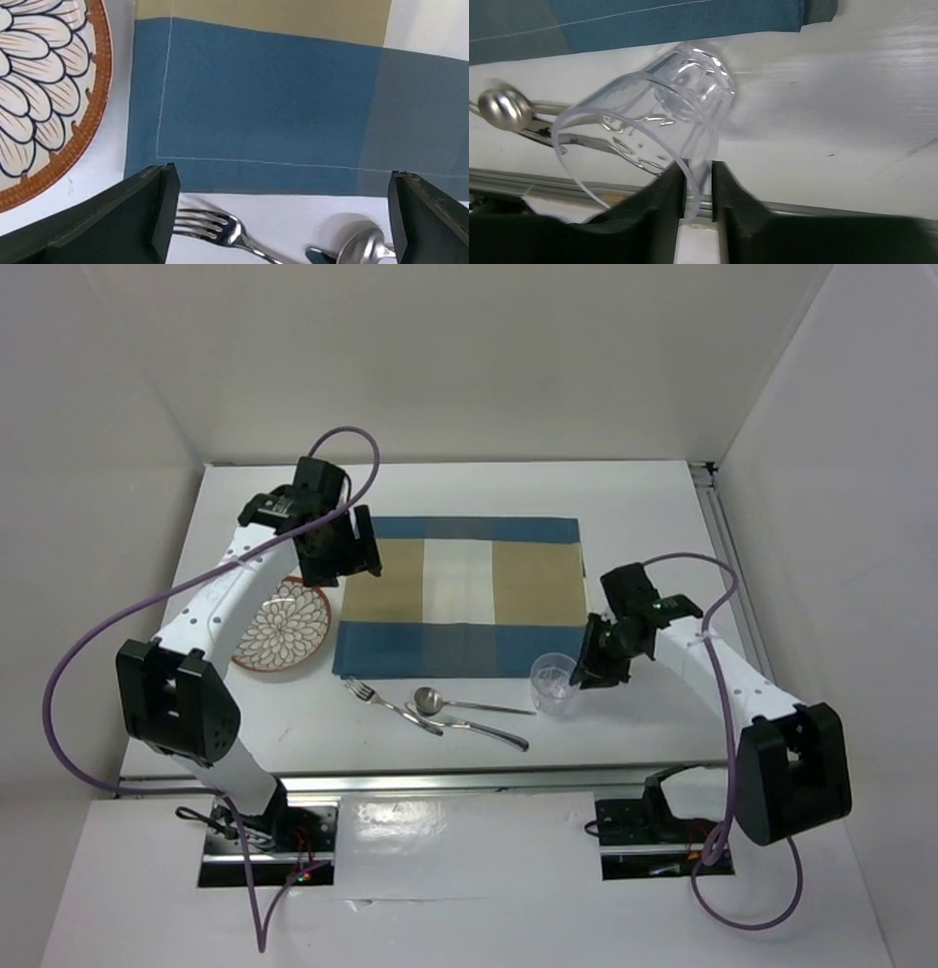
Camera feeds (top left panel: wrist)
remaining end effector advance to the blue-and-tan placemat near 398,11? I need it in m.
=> About 0.172 m
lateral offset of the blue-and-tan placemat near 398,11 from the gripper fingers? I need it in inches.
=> Right by 2.7 in
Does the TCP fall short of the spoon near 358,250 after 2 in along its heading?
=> Yes
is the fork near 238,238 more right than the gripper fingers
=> No
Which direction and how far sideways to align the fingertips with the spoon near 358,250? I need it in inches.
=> Right by 2.0 in
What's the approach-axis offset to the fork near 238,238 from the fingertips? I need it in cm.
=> About 7.8 cm
